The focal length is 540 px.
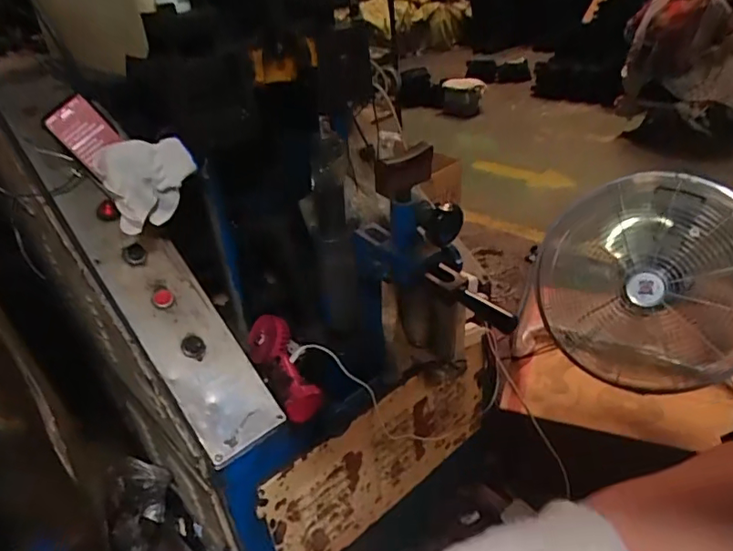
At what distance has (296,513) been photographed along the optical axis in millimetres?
927

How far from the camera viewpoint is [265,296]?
1.344 meters

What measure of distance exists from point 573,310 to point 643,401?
0.298 metres

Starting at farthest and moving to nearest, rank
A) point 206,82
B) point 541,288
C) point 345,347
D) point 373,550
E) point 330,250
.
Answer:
1. point 541,288
2. point 373,550
3. point 345,347
4. point 330,250
5. point 206,82

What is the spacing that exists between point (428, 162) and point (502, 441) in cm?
90.2

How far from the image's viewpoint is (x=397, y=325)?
989mm

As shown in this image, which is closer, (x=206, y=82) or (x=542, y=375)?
(x=206, y=82)

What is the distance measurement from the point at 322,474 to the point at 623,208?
963 millimetres

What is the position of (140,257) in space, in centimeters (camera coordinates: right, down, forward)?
(-36.2, -2.8, 87.0)

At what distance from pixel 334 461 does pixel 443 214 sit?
494 millimetres

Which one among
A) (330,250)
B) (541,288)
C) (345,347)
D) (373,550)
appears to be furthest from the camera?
(541,288)

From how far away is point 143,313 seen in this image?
2.747ft

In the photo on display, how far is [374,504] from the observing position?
1089mm

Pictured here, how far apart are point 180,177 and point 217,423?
36.7 cm

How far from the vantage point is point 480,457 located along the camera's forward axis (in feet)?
4.486

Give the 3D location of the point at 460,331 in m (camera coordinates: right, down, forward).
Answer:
(0.182, 0.108, 1.048)

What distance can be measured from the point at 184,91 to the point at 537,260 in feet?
3.199

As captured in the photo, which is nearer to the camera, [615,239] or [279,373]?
[279,373]

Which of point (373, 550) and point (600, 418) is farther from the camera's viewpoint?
point (600, 418)

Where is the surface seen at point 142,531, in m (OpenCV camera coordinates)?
(-0.402, 0.459, 0.974)

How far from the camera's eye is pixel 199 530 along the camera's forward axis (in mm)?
998

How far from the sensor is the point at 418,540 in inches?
49.17

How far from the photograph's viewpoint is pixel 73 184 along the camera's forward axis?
865 millimetres
